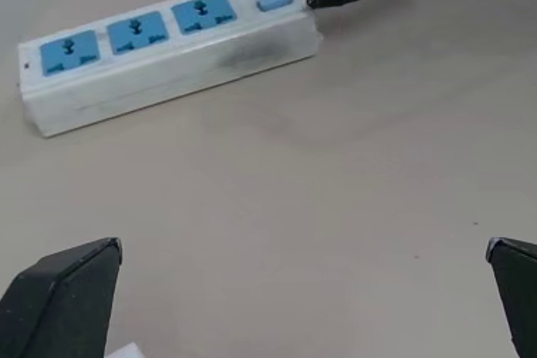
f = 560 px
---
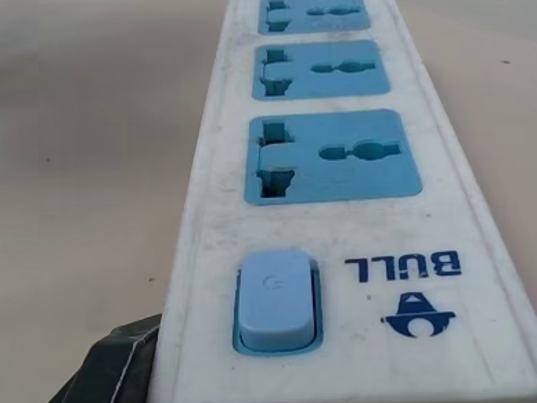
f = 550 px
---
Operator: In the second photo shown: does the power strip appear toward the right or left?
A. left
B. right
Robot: B
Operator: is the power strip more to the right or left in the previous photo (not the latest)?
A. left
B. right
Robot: A
